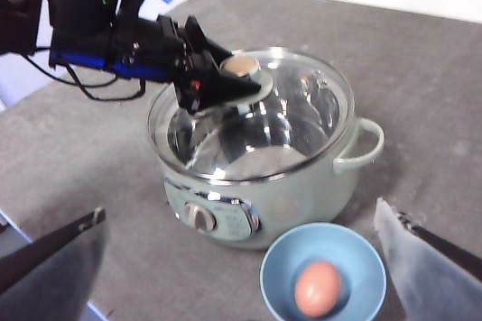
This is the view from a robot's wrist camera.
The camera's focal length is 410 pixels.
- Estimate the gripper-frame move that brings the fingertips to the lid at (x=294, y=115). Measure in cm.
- Right: 6.8 cm, down: 9.8 cm, forward: 42.0 cm.
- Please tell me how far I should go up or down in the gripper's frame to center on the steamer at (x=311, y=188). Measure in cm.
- Down: 12.4 cm.
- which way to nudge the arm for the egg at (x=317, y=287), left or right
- Right.
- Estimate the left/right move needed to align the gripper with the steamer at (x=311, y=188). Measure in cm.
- Right: 6.8 cm.
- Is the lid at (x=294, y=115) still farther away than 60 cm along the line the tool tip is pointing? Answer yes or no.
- No.
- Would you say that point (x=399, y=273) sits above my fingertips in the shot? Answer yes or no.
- No.
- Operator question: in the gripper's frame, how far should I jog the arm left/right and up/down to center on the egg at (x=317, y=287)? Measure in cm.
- Right: 7.1 cm, down: 20.9 cm.
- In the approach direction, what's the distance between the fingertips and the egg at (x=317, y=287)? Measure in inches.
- About 8.2 in.
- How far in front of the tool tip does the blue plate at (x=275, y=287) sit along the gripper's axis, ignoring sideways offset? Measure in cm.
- About 22.0 cm.
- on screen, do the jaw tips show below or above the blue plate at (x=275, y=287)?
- Above.
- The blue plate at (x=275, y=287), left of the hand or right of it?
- Right.
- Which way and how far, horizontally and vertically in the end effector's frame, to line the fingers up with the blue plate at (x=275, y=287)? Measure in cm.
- Right: 3.1 cm, down: 21.9 cm.
